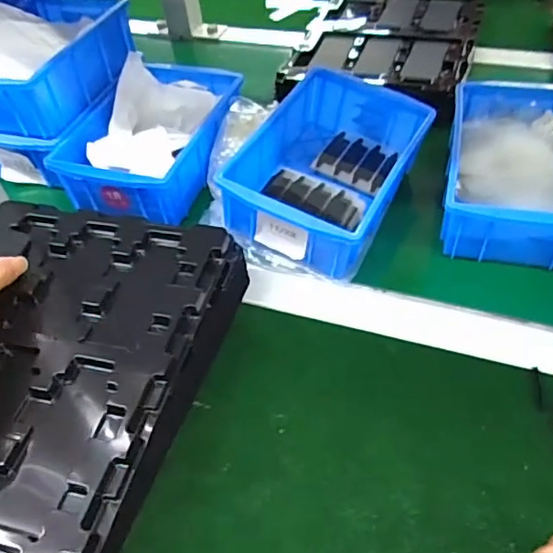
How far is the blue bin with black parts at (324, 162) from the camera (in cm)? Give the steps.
Opposite edges: (360, 79), (270, 257)
Physical size ~ 18.5 cm
Apparent size = sqrt((360 - 270)**2 + (257 - 79)**2) = 199 px
Focal length ~ 530 px
Distance from the camera = focal length * physical size / apparent size = 530 * 18.5 / 199 = 49.3 cm
